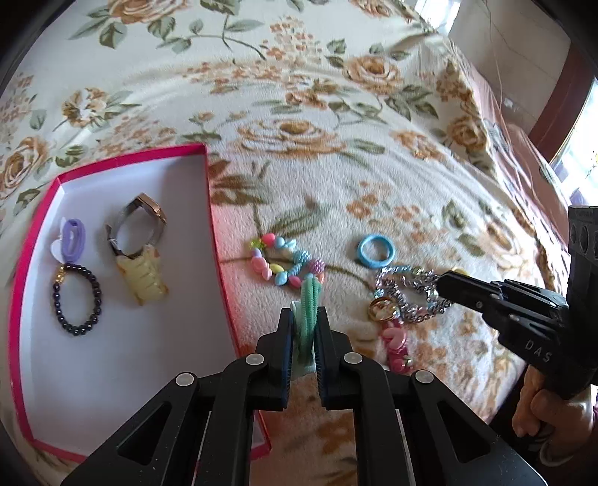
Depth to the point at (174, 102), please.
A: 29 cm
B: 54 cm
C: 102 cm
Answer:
A
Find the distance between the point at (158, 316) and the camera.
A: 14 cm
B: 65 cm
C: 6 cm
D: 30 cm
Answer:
A
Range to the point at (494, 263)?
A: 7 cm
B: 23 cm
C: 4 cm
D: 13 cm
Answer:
B
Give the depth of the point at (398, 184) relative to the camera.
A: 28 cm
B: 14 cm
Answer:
A
